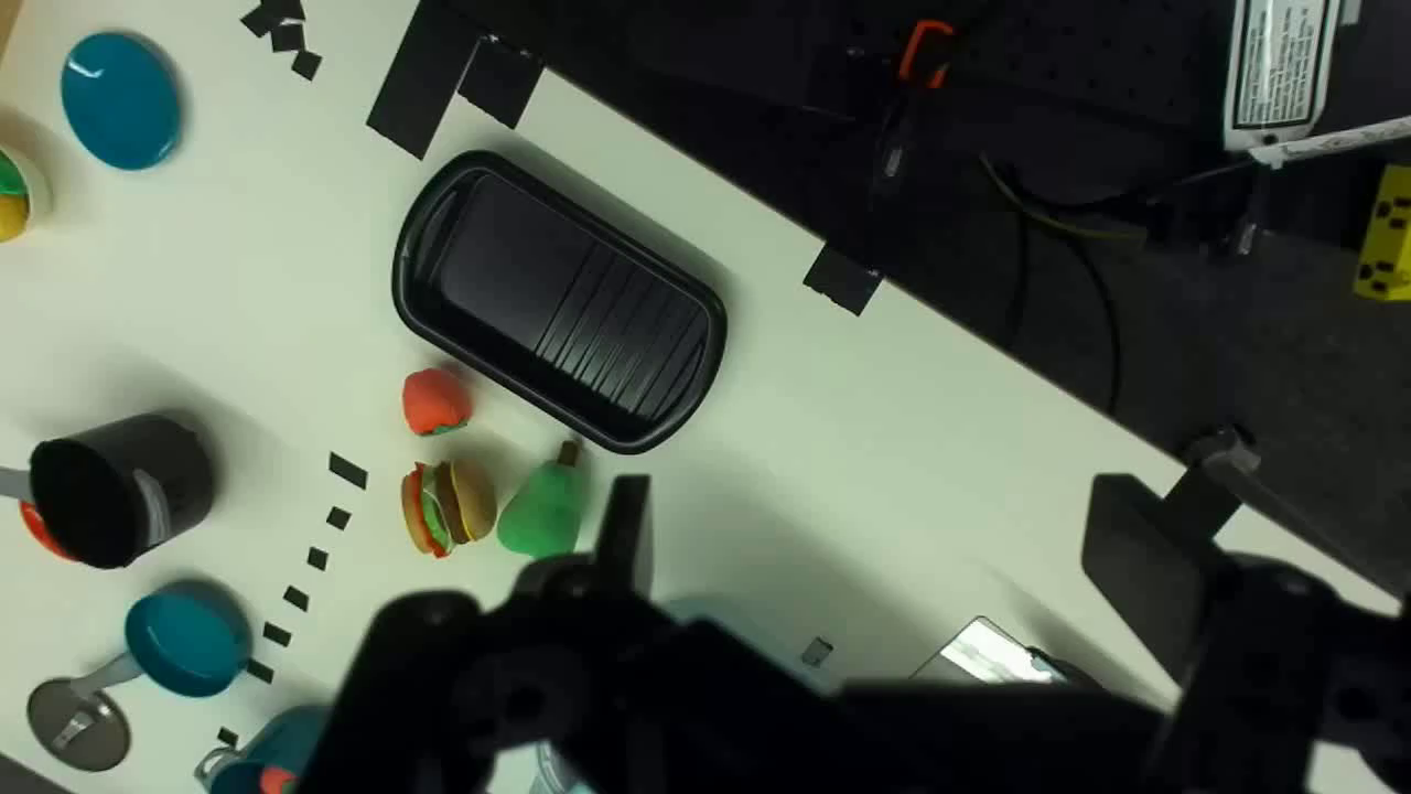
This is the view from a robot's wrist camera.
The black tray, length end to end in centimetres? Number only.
26.7
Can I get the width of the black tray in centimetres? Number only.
15.5
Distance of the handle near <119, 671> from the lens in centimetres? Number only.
80.9
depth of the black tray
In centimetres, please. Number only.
64.6
